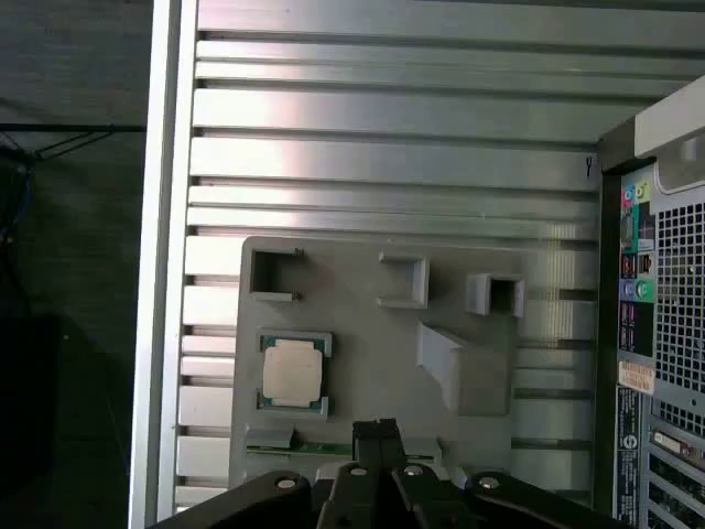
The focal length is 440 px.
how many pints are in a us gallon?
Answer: 8 pints
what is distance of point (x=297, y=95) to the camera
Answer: Its depth is about 35.3 cm.
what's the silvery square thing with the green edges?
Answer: it's a computer processor.
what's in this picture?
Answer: a robot gripper is over a grey plastic fixture holding a computer chip, on a slatted metal surface next to a computer case.
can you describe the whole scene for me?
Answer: a black gripper reaches in from the bottom edge over a grey board with several raised holders, one of which has a processor sitting in it. the board rests on a ridged metal table, and the back of a computer with colourful ports is on the right. the area off to the left is dark, with some cables in it.
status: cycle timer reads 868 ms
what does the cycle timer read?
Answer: it reads 868 ms.
